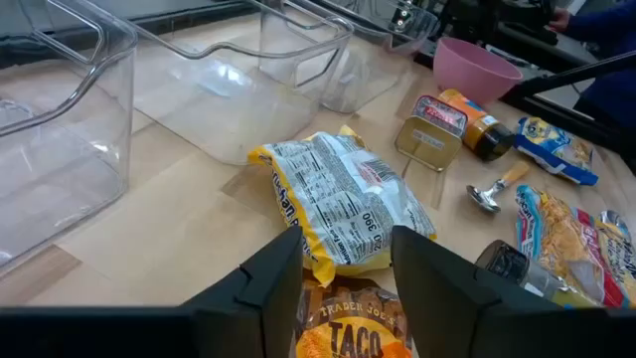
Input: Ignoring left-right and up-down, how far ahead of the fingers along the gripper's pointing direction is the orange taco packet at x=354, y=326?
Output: around 2.2 inches
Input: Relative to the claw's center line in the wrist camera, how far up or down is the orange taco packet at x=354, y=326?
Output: down: 3.6 inches
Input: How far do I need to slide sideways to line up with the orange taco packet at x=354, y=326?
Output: right: 0.4 inches
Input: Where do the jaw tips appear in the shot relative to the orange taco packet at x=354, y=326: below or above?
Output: above
